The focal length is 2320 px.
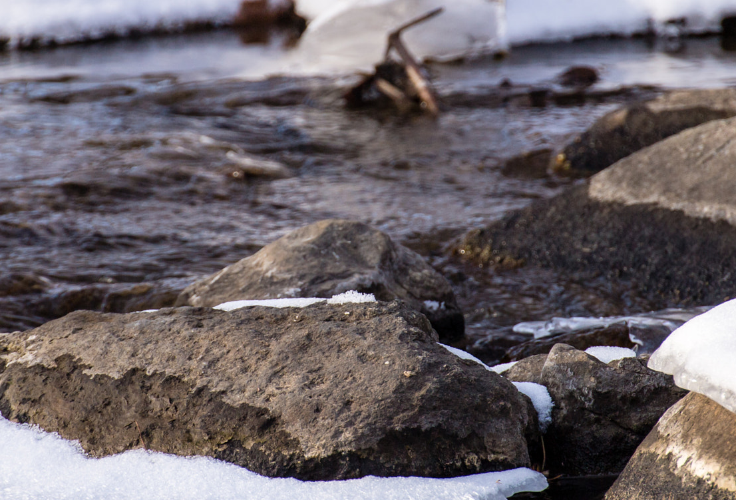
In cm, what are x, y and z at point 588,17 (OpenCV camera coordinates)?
(251, -264, 2645)

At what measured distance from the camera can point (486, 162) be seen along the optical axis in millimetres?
15974

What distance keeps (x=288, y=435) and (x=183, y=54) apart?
19.1m

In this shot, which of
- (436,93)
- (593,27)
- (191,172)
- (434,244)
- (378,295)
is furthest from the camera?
(593,27)

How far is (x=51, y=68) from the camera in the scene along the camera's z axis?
24.2 metres

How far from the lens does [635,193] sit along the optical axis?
11427mm

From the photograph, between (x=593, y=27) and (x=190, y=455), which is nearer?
(x=190, y=455)

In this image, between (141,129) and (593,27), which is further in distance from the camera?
(593,27)

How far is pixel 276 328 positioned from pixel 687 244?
13.1ft

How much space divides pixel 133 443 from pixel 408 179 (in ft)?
28.4

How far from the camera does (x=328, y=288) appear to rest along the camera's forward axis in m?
8.76

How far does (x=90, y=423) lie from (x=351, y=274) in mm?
2145

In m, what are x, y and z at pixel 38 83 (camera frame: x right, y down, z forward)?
(-3.16, -1.60, 22.28)

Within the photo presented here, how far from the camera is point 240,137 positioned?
17.6 m

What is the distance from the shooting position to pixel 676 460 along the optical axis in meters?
5.95

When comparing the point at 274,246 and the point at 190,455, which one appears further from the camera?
the point at 274,246

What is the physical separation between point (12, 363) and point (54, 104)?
12876 millimetres

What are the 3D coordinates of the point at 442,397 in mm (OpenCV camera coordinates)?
(213, 421, 6629)

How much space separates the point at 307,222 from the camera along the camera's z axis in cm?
1362

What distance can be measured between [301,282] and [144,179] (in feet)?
21.2

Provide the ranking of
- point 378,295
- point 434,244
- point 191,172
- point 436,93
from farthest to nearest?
point 436,93 → point 191,172 → point 434,244 → point 378,295

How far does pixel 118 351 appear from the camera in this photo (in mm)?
7250

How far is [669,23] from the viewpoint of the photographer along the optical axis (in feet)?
87.0
